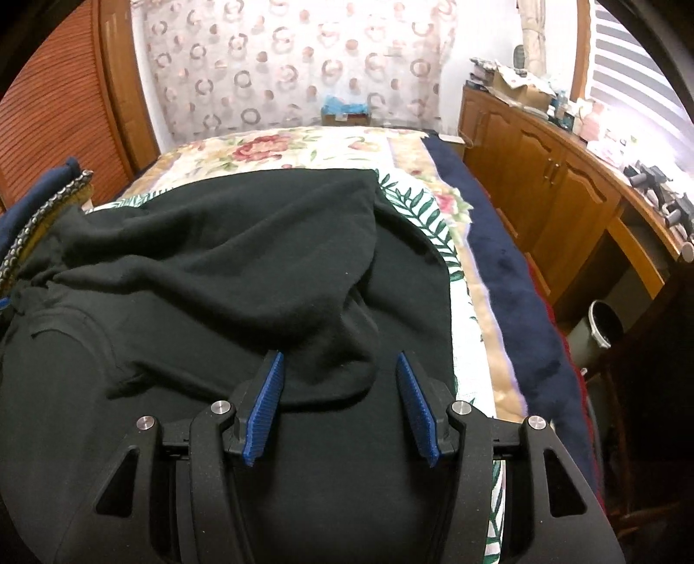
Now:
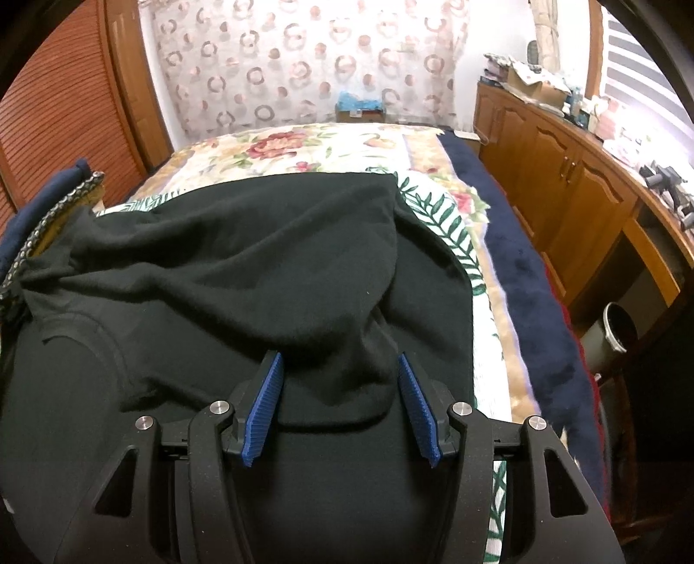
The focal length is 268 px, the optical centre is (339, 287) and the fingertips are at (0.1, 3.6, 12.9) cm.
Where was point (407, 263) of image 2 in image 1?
[386, 252]
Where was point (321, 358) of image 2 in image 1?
[302, 338]
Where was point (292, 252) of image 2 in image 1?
[275, 241]
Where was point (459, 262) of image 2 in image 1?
[437, 250]
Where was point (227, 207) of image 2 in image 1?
[213, 201]
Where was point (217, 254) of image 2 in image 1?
[203, 245]
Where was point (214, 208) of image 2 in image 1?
[201, 202]
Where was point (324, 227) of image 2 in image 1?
[306, 218]
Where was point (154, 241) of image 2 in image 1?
[142, 234]
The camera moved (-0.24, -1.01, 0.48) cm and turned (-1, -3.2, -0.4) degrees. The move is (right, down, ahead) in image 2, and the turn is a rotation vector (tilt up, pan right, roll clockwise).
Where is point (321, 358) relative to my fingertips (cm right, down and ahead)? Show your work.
Match in image 1: (302, 338)
Lens distortion: small
Without the rotation = (302, 338) rotated by (1, 3.2, 0.4) degrees = (317, 333)
Disparity in y = 333 - 358 = -25 px
Pixels from centre = 333 - 287 = 46 px
Depth = (focal length * move down - pixels from centre * move ahead) / disparity = (268 * (-1.01) - 46 * 0.48) / (-25) = (-270.68 - 22.08) / (-25) = -292.76 / (-25) = 11.7 cm
Right of the camera = (x - centre x) * depth / focal length = (321 - 339) * 11.7 / 268 = -0.8 cm
Down from the camera = (y - centre y) * depth / focal length = (358 - 287) * 11.7 / 268 = 3.1 cm
Offset = (right, down, depth) - fingertips = (-0.8, 3.1, 11.7) - (0.1, 3.6, 12.9) = (-0.9, -0.5, -1.2) cm
Would the fingertips close on that exact spot? yes
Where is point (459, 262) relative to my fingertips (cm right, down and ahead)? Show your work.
Match in image 1: (437, 250)
Lens distortion: small
Without the rotation = (437, 250) rotated by (1, 3.2, 0.4) degrees = (455, 245)
Disparity in y = 245 - 262 = -17 px
Pixels from centre = 245 - 287 = -42 px
Depth = (focal length * move down - pixels from centre * move ahead) / disparity = (268 * (-1.01) - (-42) * 0.48) / (-17) = (-270.68 - (-20.16)) / (-17) = -250.52 / (-17) = 14.7 cm
Right of the camera ~ 7.2 cm
Down from the camera ~ -1.5 cm
Offset = (right, down, depth) - fingertips = (7.2, -1.5, 14.7) - (0.1, 3.6, 12.9) = (7.1, -5.1, 1.8) cm
Would the fingertips close on that exact spot? no
